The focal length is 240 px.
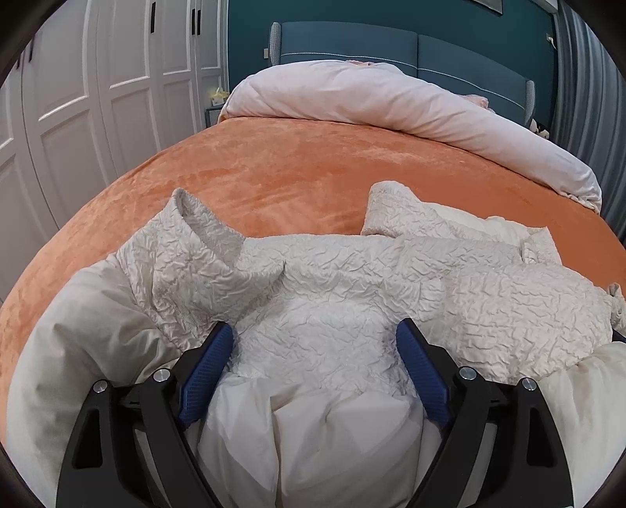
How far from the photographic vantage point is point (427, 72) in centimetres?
105.9

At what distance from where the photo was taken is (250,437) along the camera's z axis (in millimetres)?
64

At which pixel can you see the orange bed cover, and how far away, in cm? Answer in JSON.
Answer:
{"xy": [294, 176], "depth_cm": 33.7}

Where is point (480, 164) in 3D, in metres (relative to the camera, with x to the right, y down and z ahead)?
(0.453, -0.272, 0.509)

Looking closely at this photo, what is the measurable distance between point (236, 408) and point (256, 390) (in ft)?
0.041

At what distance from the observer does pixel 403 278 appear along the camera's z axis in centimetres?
12.4

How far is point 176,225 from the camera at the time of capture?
0.115 m

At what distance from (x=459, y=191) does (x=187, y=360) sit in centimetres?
43.2

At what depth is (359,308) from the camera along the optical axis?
0.122 m

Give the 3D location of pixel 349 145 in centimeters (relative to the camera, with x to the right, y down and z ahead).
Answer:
(7.7, -25.5, 48.0)

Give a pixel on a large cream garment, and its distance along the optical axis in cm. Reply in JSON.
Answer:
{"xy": [333, 273], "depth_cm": 12.7}

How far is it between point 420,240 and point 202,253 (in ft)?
0.401

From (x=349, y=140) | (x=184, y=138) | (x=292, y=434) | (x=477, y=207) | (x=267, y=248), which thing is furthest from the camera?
(x=184, y=138)

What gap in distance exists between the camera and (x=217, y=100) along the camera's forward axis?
1375 mm

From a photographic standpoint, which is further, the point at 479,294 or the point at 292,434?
the point at 479,294

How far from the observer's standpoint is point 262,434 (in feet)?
0.214

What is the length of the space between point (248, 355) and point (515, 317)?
0.434 feet

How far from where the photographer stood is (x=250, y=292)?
0.118 m
